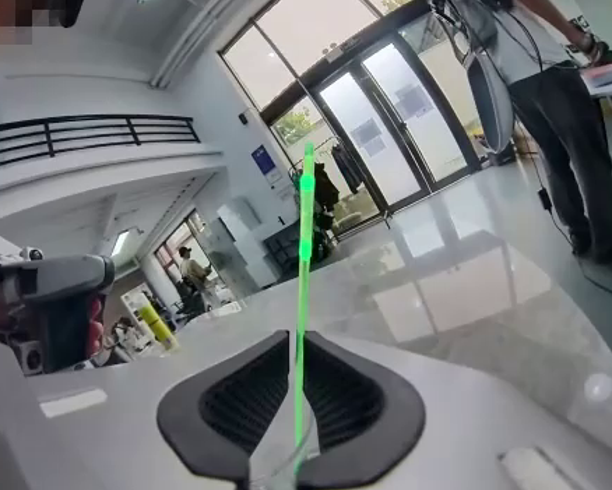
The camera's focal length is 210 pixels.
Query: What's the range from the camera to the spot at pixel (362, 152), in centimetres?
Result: 298 cm
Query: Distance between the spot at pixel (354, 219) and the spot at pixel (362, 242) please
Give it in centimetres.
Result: 71 cm
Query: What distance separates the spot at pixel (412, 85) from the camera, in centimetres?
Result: 235 cm
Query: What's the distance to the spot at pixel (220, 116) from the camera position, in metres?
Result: 3.18 m
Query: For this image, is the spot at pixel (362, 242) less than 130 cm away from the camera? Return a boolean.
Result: false
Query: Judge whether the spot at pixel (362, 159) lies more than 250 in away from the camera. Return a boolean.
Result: false
